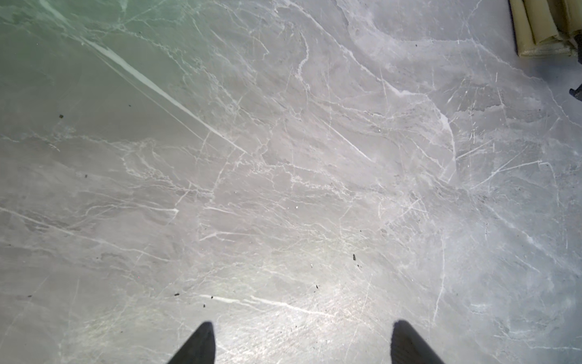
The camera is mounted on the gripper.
Measured from the camera, the spot at (515, 263) is 33.2 cm away.
The 3D distance between the spot at (515, 263) and the spot at (436, 87) comes to 23.5 cm.
Comparing the spot at (101, 125) and the spot at (373, 102), the more distant object is the spot at (373, 102).
The distance separating the spot at (311, 56) and the spot at (297, 80) is roughly 2.7 cm.
Of the spot at (311, 56) and the spot at (474, 66), the shallower in depth is the spot at (311, 56).
